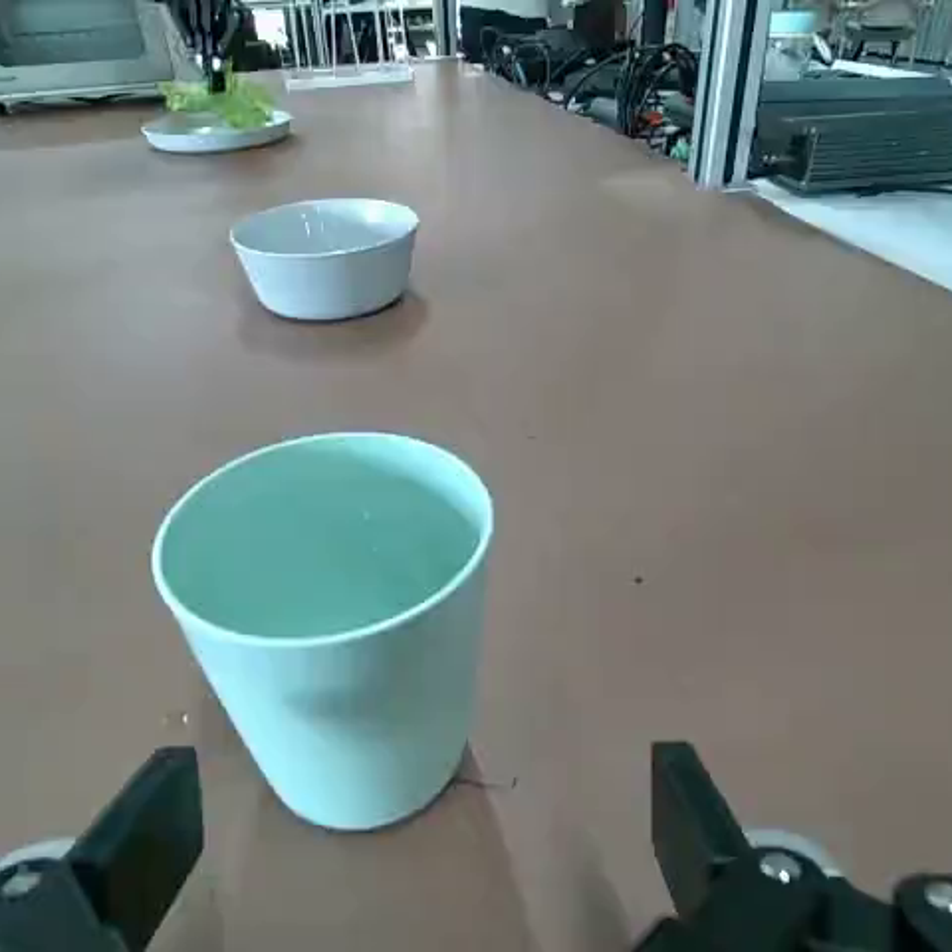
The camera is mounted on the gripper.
What would the coordinates of the cup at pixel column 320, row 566 be in the camera's reference frame (x right, y forward, z up), in cm? Answer: (-4.5, 22.3, -2.5)
